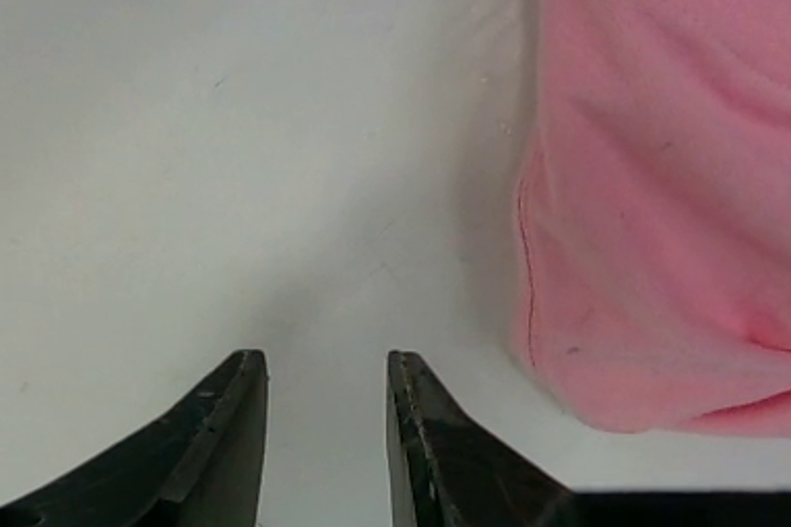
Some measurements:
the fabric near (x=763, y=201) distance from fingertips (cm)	8.4
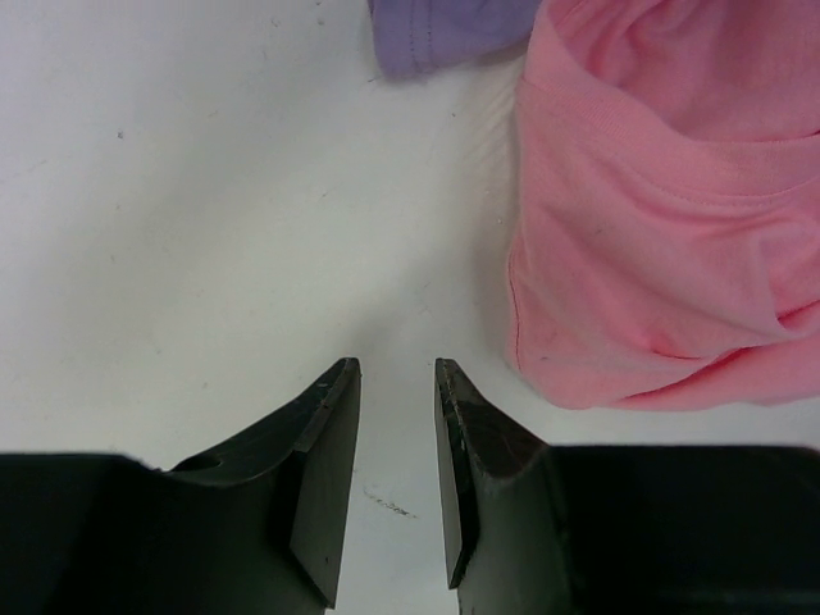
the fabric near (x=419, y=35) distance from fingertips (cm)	11.5
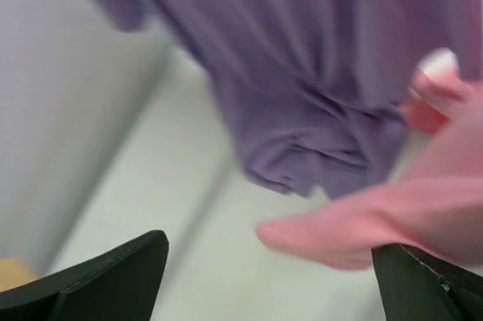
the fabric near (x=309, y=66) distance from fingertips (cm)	34.8
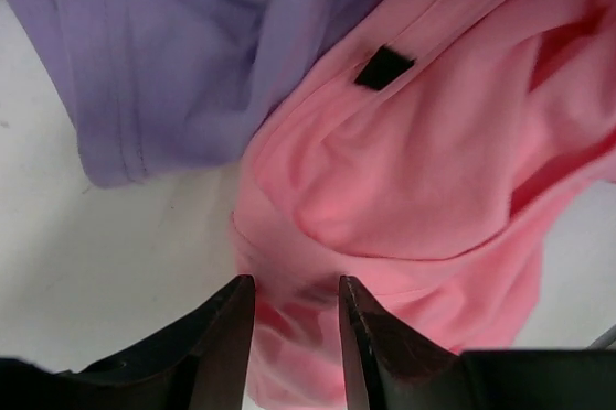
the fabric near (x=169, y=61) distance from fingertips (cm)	8.5
